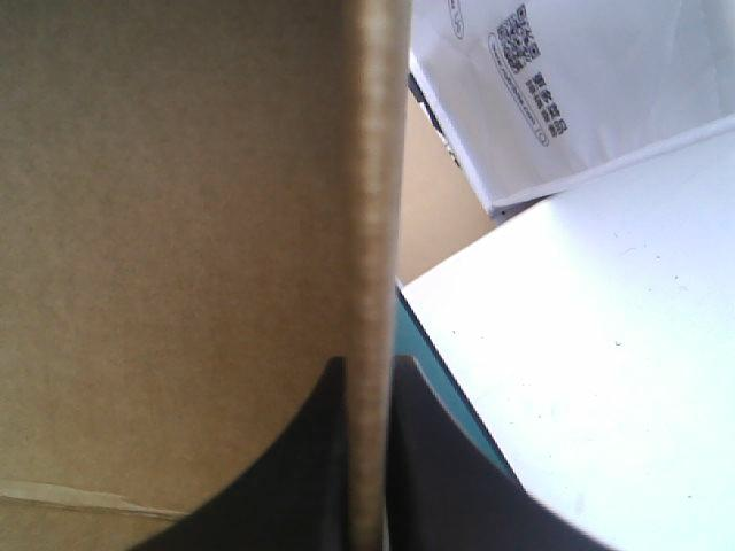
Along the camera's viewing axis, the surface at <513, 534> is sixty-two millimetres out.
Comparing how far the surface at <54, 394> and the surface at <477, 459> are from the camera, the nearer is the surface at <477, 459>.
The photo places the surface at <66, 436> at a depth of one hundred seventy-six millimetres.
